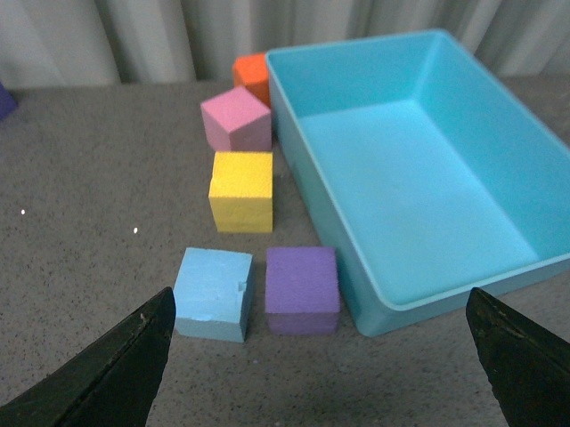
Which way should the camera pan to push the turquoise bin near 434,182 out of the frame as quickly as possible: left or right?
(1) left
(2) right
(1) left

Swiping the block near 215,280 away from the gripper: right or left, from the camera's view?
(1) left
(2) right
(1) left

